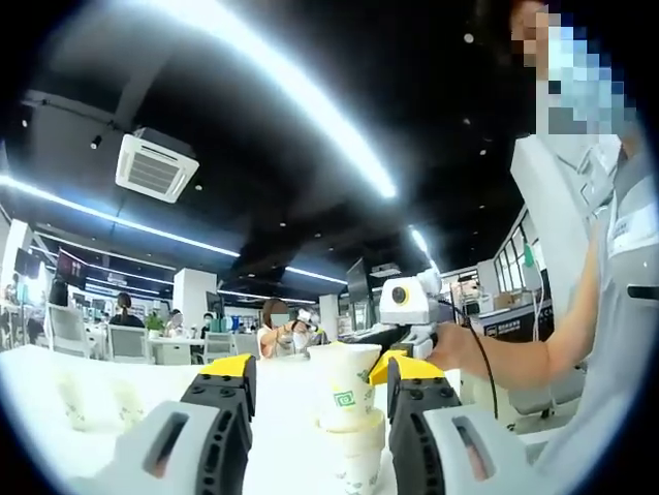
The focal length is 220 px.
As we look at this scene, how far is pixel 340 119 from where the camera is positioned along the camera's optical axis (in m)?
1.724

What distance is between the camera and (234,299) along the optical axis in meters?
5.952

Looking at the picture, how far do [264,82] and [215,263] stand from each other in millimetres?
4619

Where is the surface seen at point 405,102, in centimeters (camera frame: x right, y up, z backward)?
(71.6, 138.1, -164.3)

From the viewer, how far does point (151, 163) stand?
1.551 metres

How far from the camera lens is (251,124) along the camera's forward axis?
174.0cm

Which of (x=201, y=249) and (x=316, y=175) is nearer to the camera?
(x=316, y=175)

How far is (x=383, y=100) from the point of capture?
5.378ft

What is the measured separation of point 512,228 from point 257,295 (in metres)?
7.277

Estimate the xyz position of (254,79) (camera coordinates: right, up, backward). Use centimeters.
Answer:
(-59.7, 138.3, -130.2)

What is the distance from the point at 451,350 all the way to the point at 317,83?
1959 mm

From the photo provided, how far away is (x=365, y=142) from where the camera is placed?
2.144m

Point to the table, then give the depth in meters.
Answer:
(278,444), 0.244 meters

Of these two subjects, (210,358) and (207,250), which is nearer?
(210,358)

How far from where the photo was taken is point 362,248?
479.5 cm

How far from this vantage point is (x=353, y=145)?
199.7cm

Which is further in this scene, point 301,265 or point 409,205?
point 301,265

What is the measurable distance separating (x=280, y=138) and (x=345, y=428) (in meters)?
2.286
